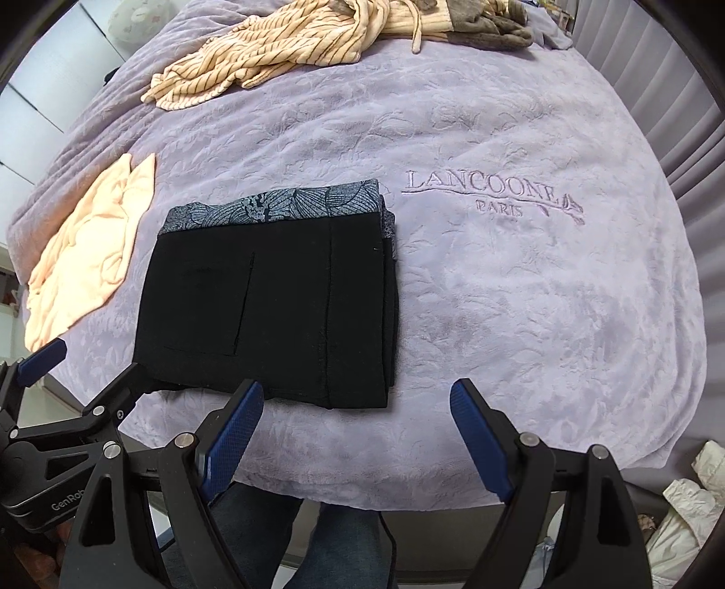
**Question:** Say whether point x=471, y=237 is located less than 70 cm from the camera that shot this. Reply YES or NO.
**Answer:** YES

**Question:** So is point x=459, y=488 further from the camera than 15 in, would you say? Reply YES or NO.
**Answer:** NO

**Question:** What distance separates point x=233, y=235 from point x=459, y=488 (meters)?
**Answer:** 0.336 m

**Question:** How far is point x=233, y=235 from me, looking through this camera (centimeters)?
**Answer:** 25.2 cm

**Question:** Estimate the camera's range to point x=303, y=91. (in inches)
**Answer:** 13.9 in

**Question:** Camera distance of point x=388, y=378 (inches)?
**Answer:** 8.2 in

